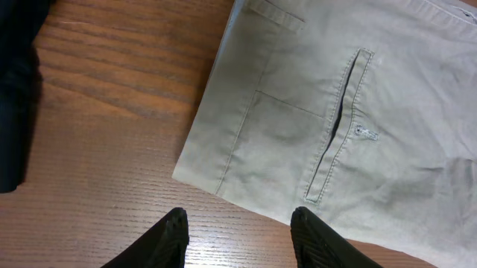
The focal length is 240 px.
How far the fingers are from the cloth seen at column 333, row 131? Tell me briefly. I'd put it at 0.155 m.
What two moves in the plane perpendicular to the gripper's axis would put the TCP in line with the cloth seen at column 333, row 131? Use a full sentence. It's 0.085 m right and 0.022 m down in the gripper's frame.
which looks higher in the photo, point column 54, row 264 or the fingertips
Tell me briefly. The fingertips are higher in the photo.
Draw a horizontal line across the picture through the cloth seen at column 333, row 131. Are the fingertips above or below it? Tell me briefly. In the picture, the fingertips are below the cloth seen at column 333, row 131.
